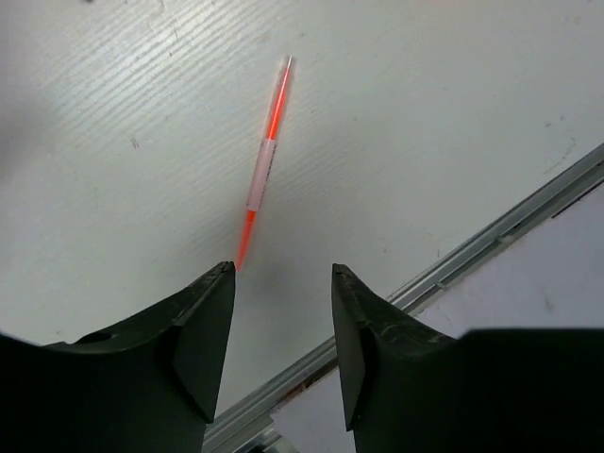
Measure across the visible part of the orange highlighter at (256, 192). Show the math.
Actual span ≈ 14.7 cm
Edges: (237, 270), (290, 57)
Span in the image = √((290 - 237)² + (270 - 57)²) = 219 px
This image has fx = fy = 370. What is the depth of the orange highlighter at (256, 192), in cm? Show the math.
Distance from the camera = focal length × actual span / span in the image = 370 × 14.7 / 219 = 24.8 cm
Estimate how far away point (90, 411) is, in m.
0.05
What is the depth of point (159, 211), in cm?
24.4
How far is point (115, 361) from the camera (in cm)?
5.5
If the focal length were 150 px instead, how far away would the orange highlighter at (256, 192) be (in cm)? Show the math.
Distance from the camera = focal length × actual span / span in the image = 150 × 14.7 / 219 = 10.1 cm
